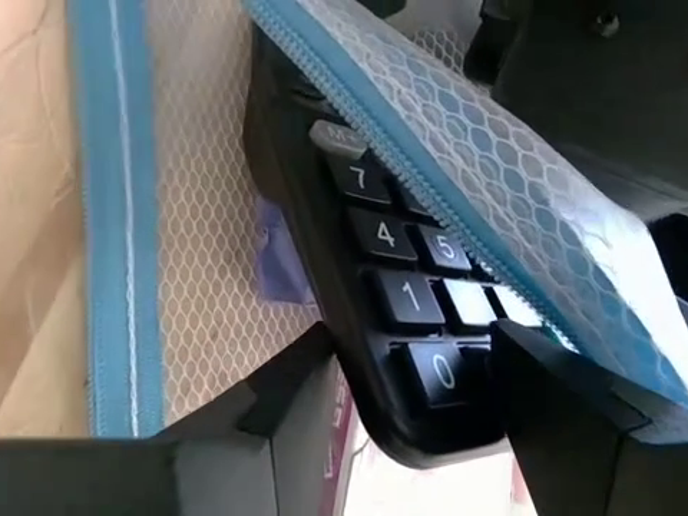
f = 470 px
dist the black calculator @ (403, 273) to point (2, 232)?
about 7.8 cm
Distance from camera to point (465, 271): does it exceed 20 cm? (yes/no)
no
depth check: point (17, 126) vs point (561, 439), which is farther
point (17, 126)
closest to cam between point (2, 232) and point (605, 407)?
point (605, 407)
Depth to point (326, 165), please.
about 10.3 cm
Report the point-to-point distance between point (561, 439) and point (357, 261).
about 5.0 cm
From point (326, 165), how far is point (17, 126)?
about 6.0 cm
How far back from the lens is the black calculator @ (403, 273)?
about 10.1 cm
